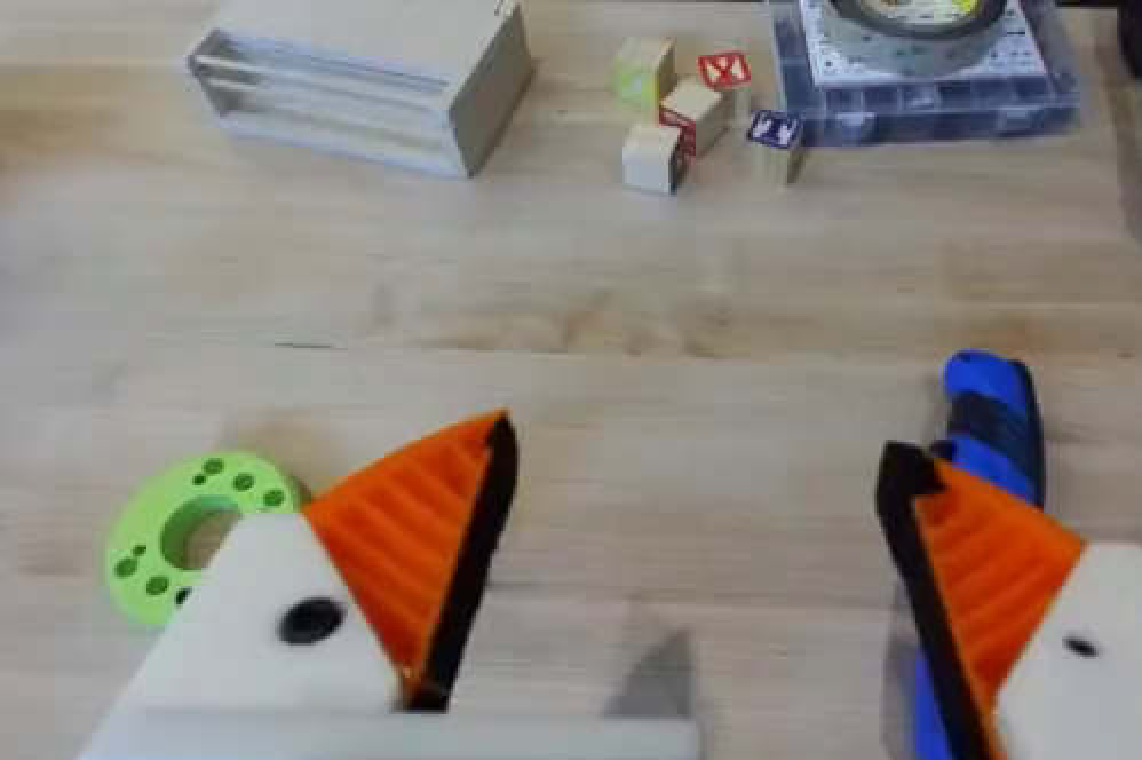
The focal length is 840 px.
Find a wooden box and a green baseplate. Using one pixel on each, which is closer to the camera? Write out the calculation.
Wooden box: at (385, 81), depth ≈ 52.2 cm
Green baseplate: at (211, 484), depth ≈ 40.5 cm
Compare the depths: 40.5 < 52.2
Closer: green baseplate
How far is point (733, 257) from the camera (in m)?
0.50
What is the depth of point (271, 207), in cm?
52.1
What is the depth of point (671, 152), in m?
0.50
